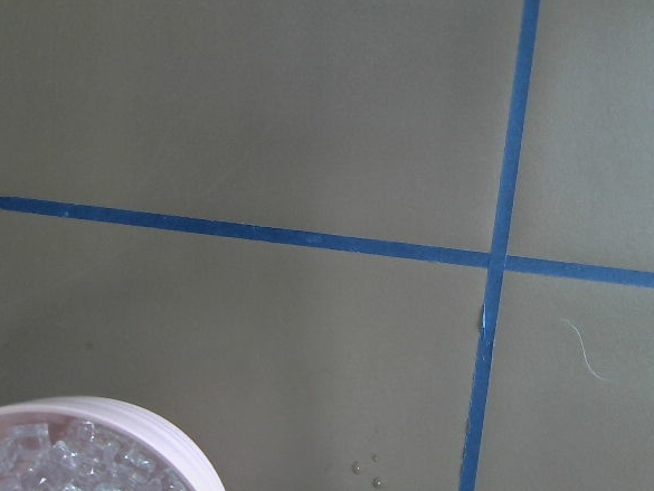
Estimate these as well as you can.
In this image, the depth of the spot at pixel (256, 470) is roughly 13.7 in.
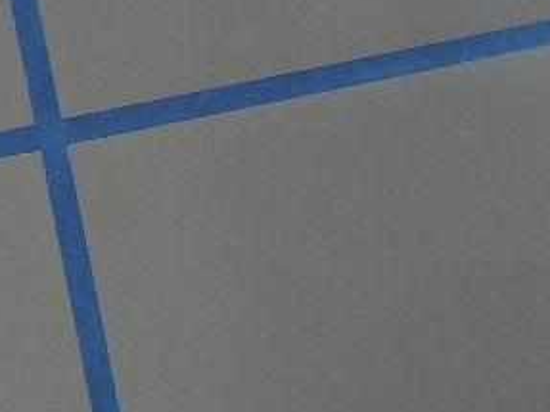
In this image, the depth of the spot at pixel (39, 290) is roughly 13.0 in.
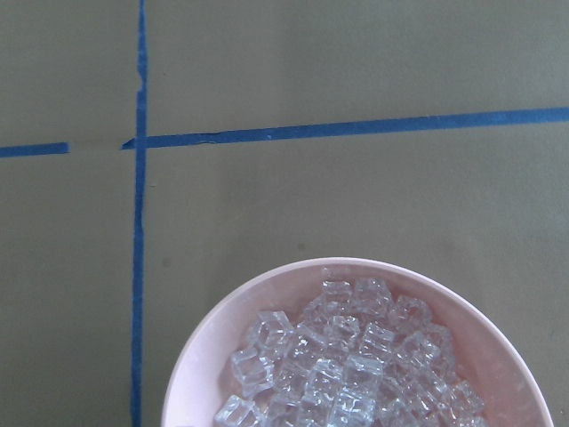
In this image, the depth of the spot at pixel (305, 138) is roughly 12.7 in.
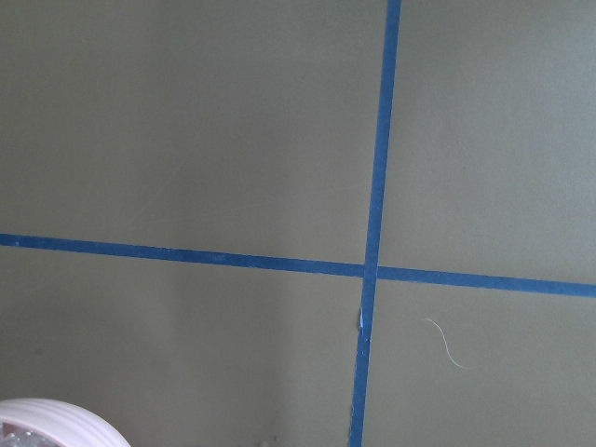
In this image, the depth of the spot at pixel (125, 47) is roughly 13.5 in.
